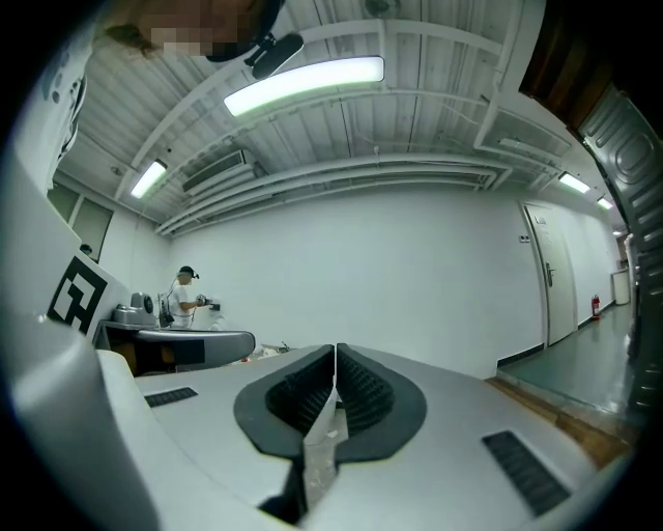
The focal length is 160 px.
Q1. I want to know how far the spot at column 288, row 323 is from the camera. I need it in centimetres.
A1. 172.4 cm

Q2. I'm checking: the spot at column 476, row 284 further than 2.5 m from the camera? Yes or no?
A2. no

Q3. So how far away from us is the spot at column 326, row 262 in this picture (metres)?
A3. 1.785 m

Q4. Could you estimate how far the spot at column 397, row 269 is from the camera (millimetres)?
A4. 1609 mm

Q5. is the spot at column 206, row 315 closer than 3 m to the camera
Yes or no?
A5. yes

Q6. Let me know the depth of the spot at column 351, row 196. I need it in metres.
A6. 1.910 m

